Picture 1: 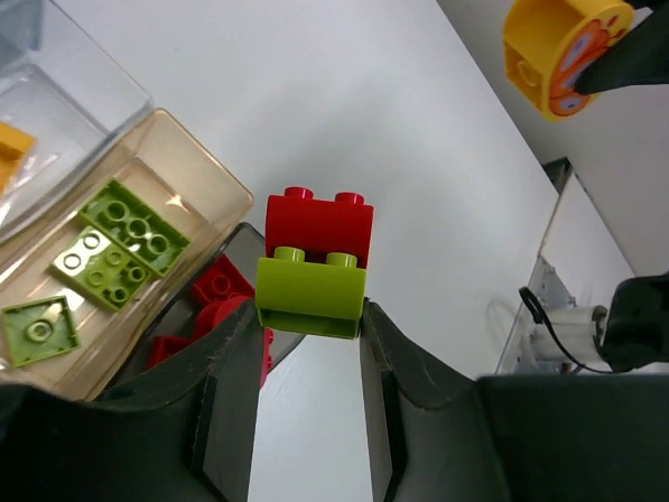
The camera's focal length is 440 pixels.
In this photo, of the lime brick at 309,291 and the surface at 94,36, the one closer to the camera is the lime brick at 309,291.
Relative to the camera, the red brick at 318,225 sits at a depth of 132 millimetres.
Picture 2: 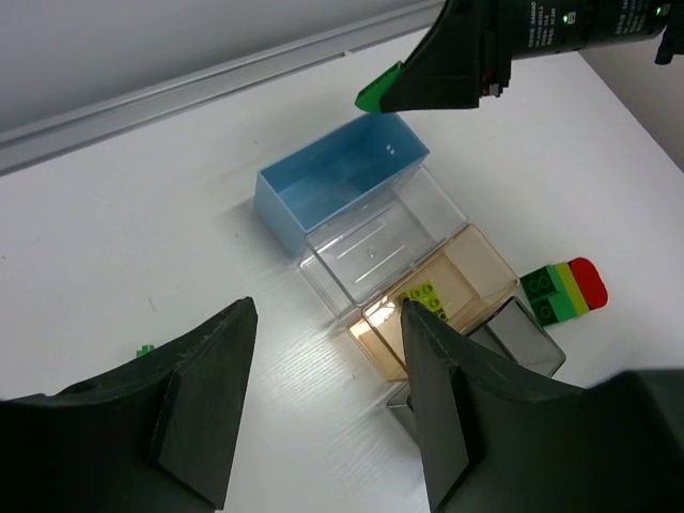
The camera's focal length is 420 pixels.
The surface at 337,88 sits 530 millimetres from the camera.
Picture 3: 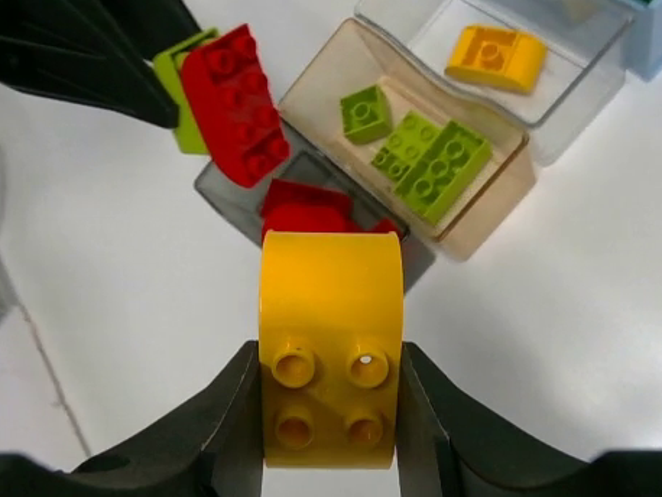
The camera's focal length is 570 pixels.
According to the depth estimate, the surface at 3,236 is 617 millimetres from the camera.
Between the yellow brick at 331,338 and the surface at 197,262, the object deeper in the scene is the surface at 197,262.
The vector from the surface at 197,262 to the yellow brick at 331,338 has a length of 378 millimetres.
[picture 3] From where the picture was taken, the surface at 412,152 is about 391 millimetres away.
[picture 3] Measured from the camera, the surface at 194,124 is 253 millimetres away.
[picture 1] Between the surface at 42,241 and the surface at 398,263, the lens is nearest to the surface at 42,241.
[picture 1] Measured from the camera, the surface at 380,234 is 437 millimetres away.
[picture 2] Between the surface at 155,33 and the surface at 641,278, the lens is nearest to the surface at 155,33.
